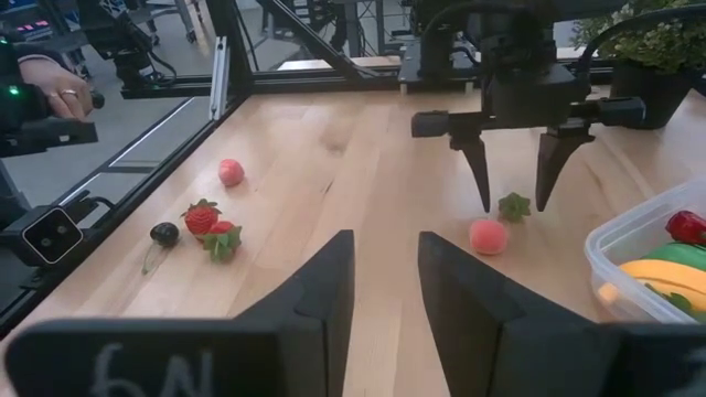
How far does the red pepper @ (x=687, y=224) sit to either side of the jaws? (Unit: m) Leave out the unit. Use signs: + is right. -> 0.242
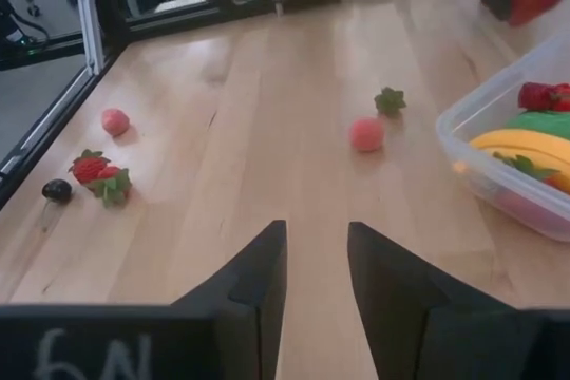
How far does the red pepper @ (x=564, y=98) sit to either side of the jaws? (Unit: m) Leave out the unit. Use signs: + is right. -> 0.201
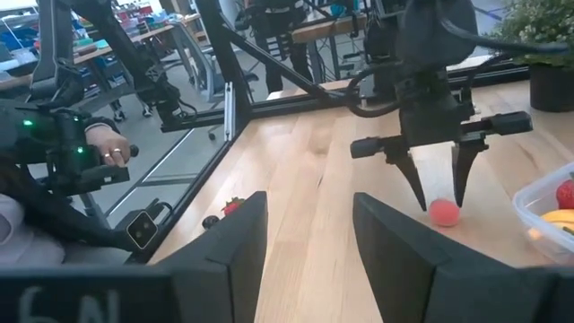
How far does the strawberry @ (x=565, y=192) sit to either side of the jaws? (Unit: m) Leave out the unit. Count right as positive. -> 0.265
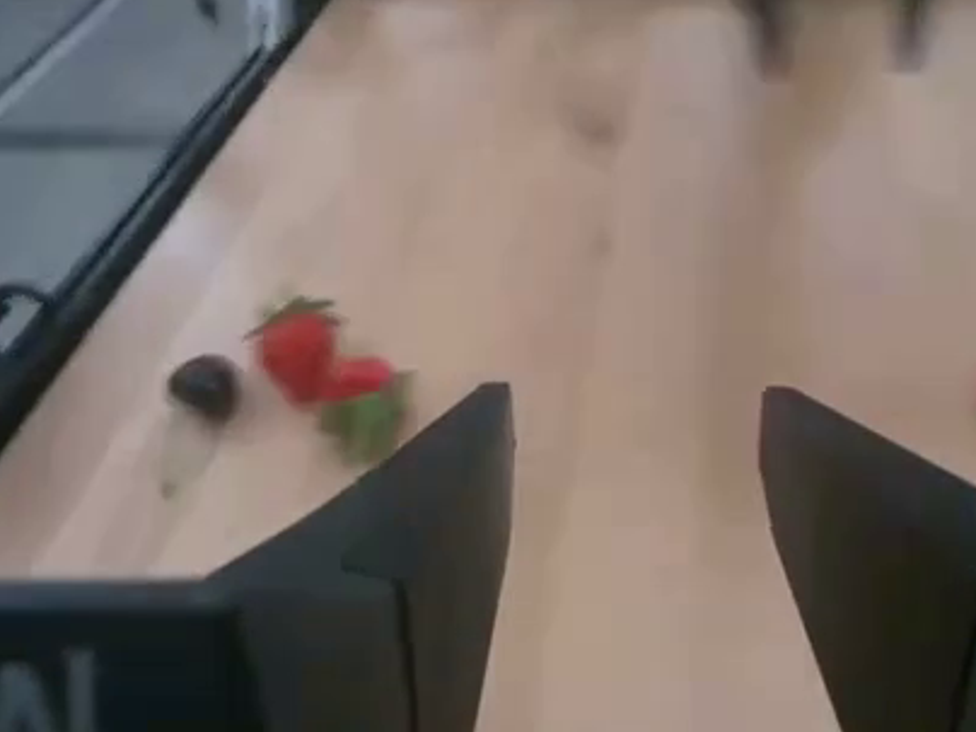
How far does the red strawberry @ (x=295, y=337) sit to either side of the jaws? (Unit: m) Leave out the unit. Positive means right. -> -0.118
